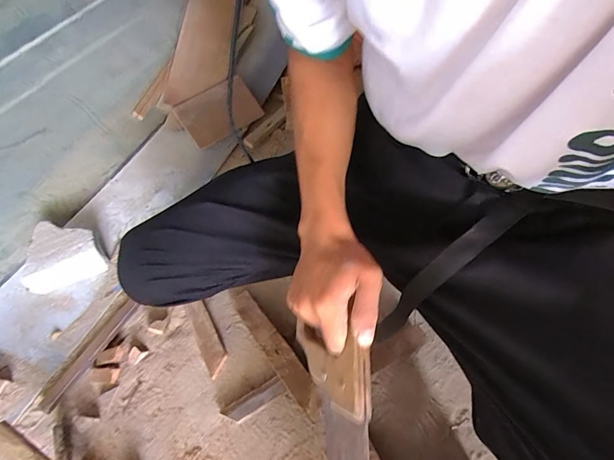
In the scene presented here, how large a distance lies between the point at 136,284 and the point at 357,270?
287 millimetres

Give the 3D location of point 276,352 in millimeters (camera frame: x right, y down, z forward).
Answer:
(-51, 204, 588)

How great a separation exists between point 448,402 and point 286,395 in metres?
0.27

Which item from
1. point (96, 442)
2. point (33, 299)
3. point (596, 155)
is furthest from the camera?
point (33, 299)

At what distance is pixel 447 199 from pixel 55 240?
0.70 meters

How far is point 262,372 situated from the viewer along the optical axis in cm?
60.8

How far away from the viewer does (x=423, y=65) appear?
262mm

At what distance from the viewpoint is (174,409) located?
1.893ft

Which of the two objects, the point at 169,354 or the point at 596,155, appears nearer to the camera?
the point at 596,155

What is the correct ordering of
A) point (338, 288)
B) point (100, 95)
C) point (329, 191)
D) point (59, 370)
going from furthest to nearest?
point (100, 95) > point (59, 370) > point (329, 191) > point (338, 288)

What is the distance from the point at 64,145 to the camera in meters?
0.82

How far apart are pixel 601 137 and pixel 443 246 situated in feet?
0.73

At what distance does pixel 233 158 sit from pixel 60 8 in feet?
1.84

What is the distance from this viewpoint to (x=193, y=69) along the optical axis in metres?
0.98

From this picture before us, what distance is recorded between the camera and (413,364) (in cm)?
61.2

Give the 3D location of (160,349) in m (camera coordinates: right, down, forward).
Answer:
(-0.263, 0.216, 0.636)

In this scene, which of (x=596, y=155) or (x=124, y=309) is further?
(x=124, y=309)

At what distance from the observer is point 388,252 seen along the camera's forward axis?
0.44 m

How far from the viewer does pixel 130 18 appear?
3.326ft

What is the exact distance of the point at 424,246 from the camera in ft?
1.40

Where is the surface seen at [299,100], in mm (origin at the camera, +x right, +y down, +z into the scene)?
(-9, -150, 409)

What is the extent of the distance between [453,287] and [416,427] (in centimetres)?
32.1

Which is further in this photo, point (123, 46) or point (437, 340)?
point (123, 46)
